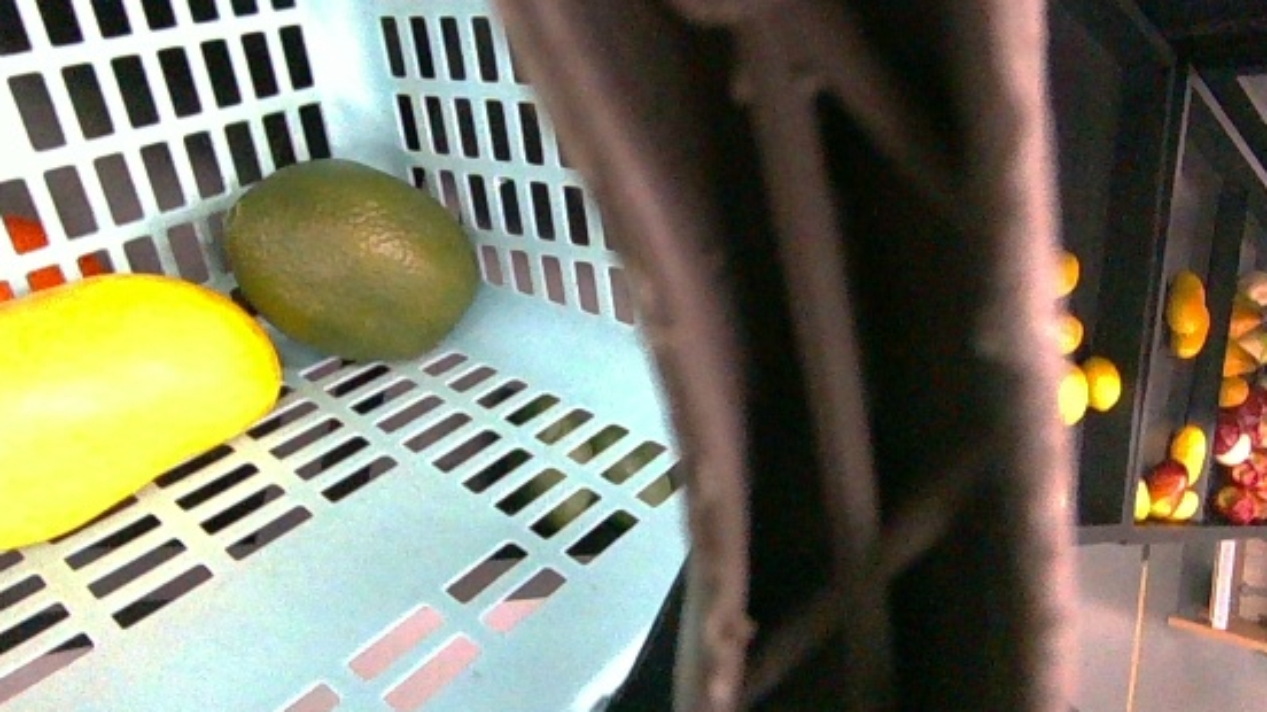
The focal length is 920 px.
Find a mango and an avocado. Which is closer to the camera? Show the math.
Mango: at (92, 409), depth ~ 22.8 cm
Avocado: at (350, 258), depth ~ 27.8 cm
Depths: 22.8 < 27.8
Closer to the camera: mango
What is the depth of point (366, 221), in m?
0.281
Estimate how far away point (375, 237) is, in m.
0.281
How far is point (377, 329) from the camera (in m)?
0.289
